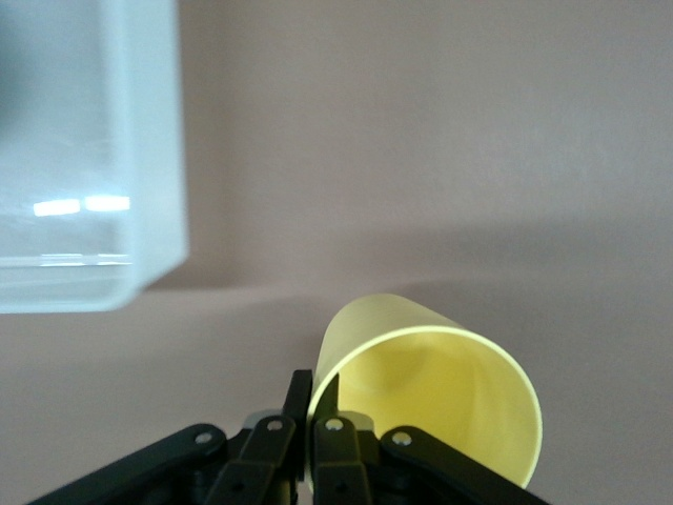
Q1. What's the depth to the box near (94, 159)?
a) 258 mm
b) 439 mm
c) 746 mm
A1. a

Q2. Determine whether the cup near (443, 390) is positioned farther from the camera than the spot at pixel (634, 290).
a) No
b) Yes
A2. a

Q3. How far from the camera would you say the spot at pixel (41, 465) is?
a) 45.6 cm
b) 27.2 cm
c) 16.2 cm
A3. b

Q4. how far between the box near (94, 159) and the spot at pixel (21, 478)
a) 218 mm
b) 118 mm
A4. a

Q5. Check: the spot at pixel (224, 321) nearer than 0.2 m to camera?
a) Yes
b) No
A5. b

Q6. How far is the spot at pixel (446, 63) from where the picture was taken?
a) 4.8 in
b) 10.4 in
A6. b

